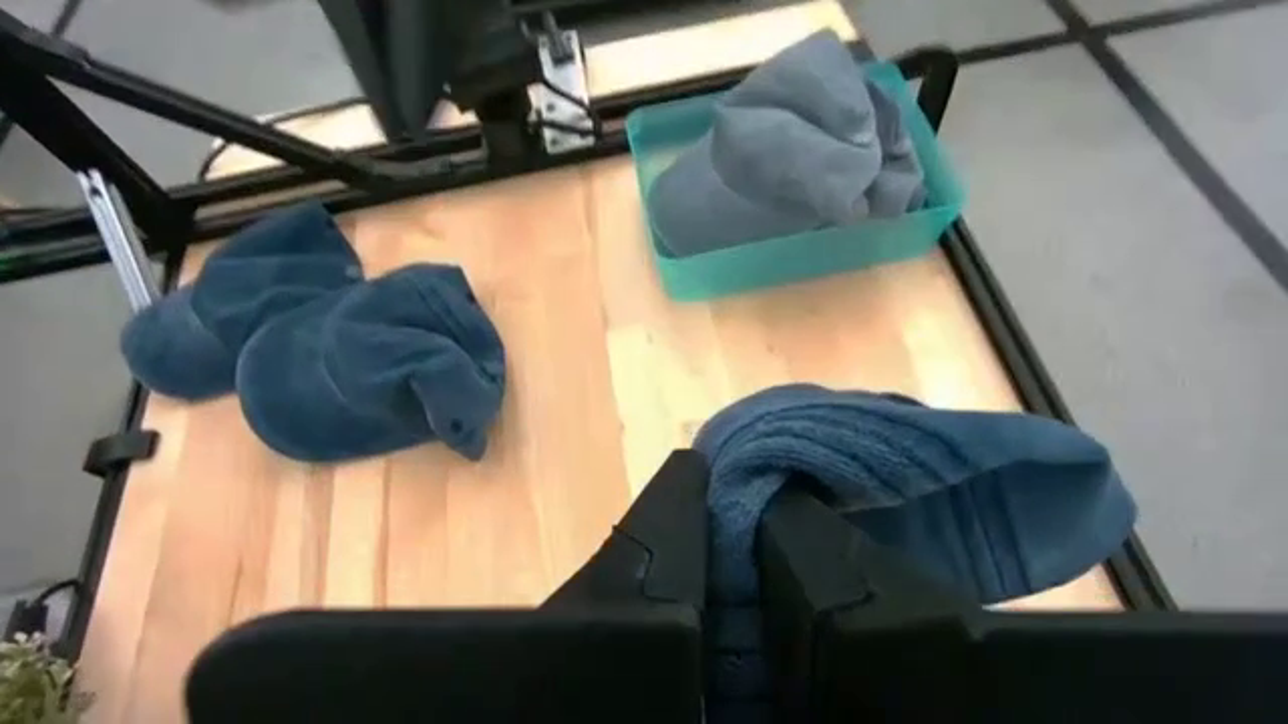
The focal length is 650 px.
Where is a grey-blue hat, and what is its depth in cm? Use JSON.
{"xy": [793, 139], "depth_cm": 46.5}
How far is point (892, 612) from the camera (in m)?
0.057
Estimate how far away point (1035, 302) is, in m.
1.494
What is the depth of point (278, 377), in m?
0.503
